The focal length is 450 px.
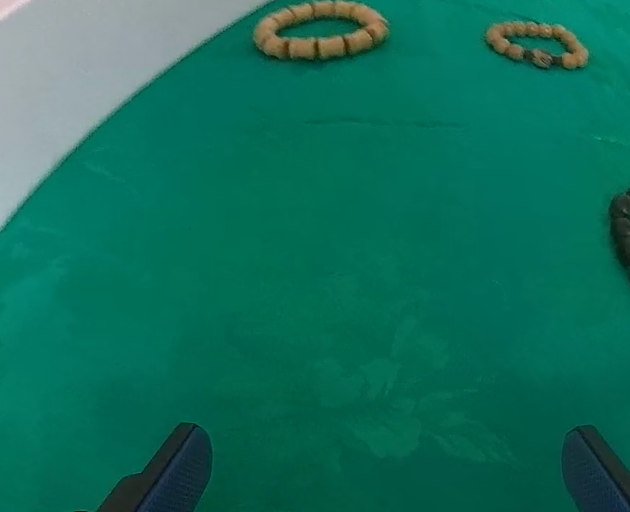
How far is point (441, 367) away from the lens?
13.6 centimetres

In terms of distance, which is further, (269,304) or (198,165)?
(198,165)

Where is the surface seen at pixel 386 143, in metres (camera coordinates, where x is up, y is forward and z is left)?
(0.054, 0.207, -0.033)

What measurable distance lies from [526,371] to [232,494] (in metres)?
0.102

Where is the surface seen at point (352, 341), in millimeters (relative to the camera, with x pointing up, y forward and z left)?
(-28, 146, -12)

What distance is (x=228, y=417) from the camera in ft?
0.441

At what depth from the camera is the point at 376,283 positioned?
0.521 feet

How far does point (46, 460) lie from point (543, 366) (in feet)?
0.593

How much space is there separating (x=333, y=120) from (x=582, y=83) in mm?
168

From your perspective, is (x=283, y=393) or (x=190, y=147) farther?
(x=190, y=147)

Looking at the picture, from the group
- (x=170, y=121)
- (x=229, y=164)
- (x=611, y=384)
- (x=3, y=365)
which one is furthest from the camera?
(x=170, y=121)

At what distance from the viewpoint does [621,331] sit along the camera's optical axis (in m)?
0.134

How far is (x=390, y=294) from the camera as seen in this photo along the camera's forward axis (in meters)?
0.156

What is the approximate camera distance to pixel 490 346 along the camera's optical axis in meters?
0.139

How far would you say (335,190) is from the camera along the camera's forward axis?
19.0 centimetres

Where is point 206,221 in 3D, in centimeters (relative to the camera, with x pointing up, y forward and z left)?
(1.5, 18.7, 4.7)

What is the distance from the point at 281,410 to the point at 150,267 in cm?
8.3

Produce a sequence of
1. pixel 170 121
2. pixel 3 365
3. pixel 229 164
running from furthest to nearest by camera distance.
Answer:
pixel 170 121, pixel 229 164, pixel 3 365

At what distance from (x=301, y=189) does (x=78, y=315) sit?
10.9cm

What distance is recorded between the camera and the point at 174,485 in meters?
0.089

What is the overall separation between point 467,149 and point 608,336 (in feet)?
0.359

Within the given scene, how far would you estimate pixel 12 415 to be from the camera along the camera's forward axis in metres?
0.142

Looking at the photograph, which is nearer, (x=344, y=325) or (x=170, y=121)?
(x=344, y=325)
